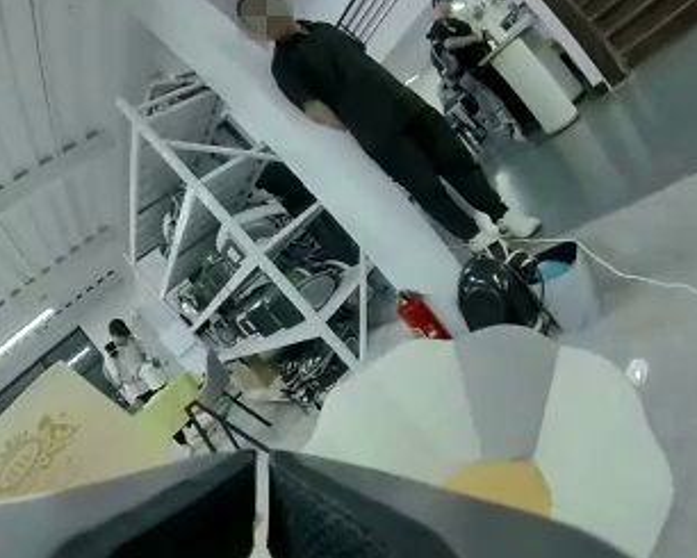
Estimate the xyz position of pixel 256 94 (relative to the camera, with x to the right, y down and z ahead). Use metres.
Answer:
(-0.404, -0.888, 1.488)

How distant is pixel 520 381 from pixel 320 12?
8089 millimetres

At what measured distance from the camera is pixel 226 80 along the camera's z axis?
1512mm

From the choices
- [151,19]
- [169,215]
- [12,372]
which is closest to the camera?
[151,19]

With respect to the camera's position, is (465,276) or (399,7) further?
(399,7)

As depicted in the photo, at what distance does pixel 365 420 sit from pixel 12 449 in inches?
35.64

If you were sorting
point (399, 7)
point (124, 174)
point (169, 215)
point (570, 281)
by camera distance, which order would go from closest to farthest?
point (570, 281), point (169, 215), point (124, 174), point (399, 7)

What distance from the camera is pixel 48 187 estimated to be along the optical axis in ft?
7.180

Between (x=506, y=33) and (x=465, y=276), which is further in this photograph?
(x=506, y=33)

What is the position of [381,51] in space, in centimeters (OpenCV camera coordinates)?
(88.2, -470.3, 660.1)

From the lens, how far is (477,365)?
931mm

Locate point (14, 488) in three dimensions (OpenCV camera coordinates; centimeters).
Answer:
(-21.0, 14.4, 13.6)

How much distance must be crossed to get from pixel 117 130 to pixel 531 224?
10.359ft

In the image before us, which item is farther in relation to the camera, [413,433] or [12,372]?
[12,372]

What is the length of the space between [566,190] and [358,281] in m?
1.322

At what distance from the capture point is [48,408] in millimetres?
182

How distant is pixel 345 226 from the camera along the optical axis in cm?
174.1

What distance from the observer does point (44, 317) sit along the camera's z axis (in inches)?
137.08

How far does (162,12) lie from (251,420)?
123.98 inches

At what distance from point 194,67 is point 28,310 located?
4.312 meters

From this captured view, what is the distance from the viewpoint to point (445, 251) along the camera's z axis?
1.757 m

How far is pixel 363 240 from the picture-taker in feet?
5.657

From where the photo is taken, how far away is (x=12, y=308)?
3.187 m
